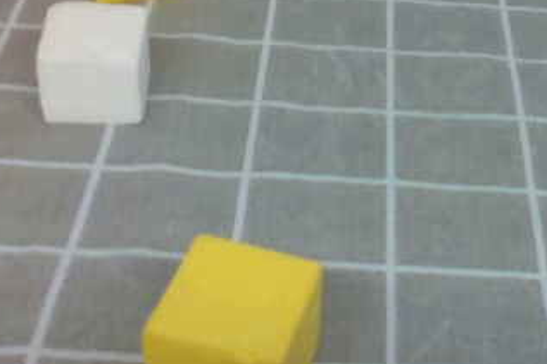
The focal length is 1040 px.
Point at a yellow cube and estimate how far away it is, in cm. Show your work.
Location: (232, 328)
Endpoints: (151, 315), (311, 359)
Size in the image = √((311 - 151)² + (359 - 315)²) = 166 px
Real size ≈ 4.3 cm
Distance = focal length × real size / size in the image = 1040 × 4.3 / 166 = 26.9 cm
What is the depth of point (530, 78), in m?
0.404
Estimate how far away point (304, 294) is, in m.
0.262
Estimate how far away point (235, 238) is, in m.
0.323
